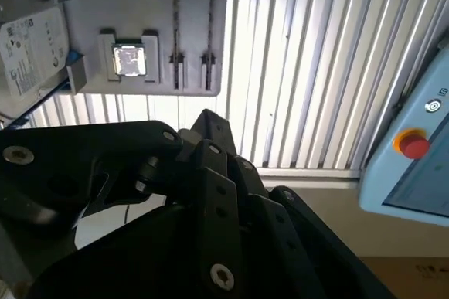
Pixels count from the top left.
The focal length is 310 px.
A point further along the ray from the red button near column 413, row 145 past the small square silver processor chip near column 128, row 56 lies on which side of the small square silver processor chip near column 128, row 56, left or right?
Left.
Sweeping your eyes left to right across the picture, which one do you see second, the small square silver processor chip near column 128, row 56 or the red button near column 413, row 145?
The red button.
